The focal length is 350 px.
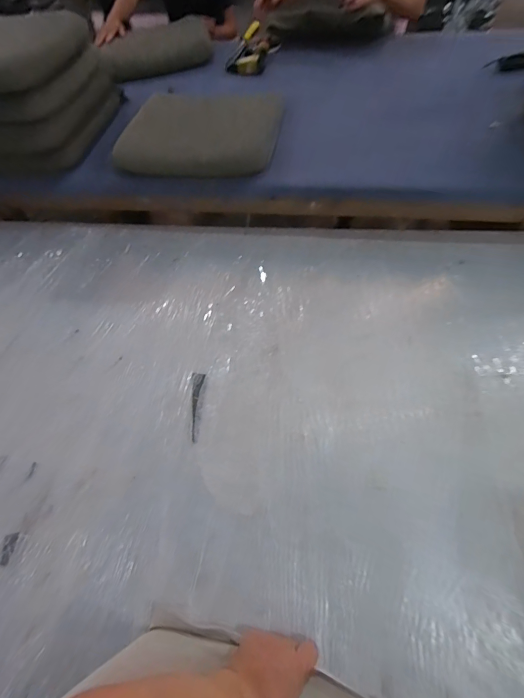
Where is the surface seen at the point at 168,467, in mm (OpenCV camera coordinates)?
(-181, 231, 686)

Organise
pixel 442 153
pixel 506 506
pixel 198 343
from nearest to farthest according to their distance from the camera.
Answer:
pixel 506 506 < pixel 198 343 < pixel 442 153

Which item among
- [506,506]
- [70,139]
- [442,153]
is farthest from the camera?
[70,139]

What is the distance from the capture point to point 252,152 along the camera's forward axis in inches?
38.11

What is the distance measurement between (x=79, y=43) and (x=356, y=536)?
4.493 feet

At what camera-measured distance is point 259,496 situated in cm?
64.4

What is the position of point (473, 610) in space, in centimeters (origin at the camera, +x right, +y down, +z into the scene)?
(32.1, 39.7, 53.6)

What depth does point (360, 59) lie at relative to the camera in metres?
1.296

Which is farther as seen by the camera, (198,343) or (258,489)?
(198,343)

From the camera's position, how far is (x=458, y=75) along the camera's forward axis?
1.187 m

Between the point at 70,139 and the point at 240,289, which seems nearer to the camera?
the point at 240,289

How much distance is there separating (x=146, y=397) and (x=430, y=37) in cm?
155.8

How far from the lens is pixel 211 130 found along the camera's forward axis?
3.234ft

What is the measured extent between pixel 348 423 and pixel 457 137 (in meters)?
0.855

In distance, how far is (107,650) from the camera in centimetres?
54.8

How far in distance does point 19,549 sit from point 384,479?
67.6cm

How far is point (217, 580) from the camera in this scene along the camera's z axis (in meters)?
0.585

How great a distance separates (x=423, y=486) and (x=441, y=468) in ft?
0.170

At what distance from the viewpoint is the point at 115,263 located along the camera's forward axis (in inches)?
39.75

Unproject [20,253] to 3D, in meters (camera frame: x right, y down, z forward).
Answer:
(-0.715, -0.283, 1.046)

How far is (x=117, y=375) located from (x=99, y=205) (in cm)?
63.5

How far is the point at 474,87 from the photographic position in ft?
3.752

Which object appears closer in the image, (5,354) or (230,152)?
(5,354)
